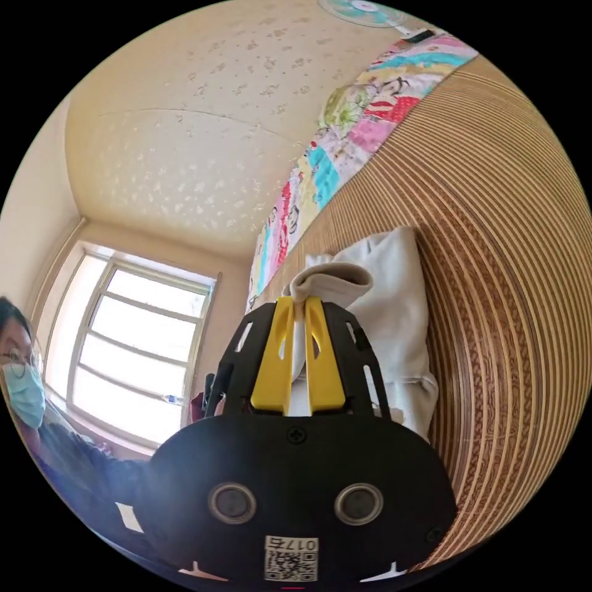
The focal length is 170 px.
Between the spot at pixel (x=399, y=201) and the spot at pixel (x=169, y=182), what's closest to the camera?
The spot at pixel (x=399, y=201)
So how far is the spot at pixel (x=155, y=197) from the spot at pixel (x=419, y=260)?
Approx. 75.7 inches
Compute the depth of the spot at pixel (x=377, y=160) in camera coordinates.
Approx. 11.1 inches
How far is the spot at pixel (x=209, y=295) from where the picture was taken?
Approx. 69.4 inches
